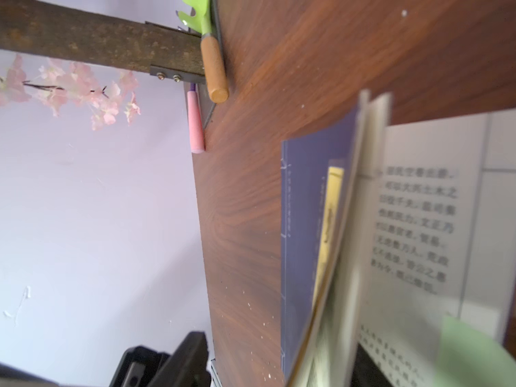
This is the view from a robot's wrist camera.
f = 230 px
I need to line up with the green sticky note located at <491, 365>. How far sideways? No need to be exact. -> Should be 0.07 m to the right.
